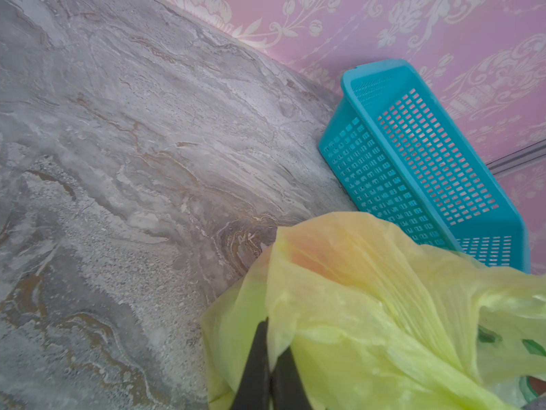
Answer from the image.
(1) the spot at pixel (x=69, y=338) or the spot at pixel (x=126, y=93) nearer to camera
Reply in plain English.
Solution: Should be the spot at pixel (x=69, y=338).
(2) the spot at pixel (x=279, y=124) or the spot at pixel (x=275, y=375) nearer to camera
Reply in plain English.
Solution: Should be the spot at pixel (x=275, y=375).
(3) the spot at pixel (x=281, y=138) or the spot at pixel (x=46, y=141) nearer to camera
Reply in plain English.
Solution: Should be the spot at pixel (x=46, y=141).
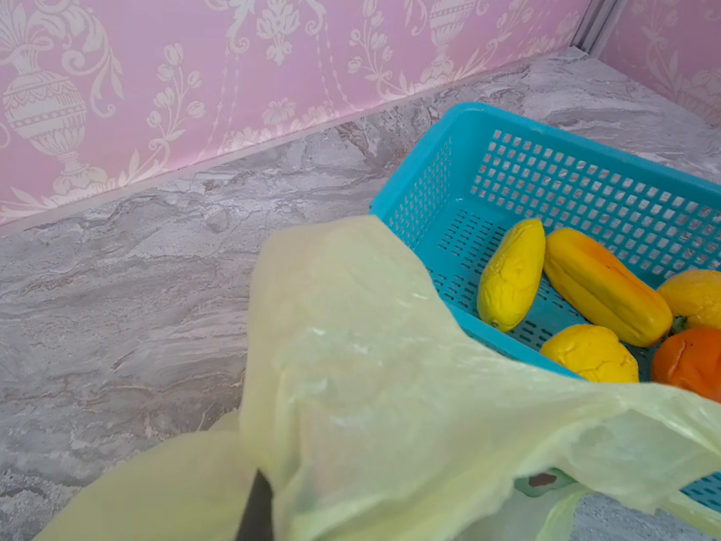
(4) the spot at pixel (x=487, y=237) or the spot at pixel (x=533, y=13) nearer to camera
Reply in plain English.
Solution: Should be the spot at pixel (x=487, y=237).
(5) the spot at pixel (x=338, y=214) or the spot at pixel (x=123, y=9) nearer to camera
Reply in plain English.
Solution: Should be the spot at pixel (x=123, y=9).
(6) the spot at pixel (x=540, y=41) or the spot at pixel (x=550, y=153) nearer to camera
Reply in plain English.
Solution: Should be the spot at pixel (x=550, y=153).
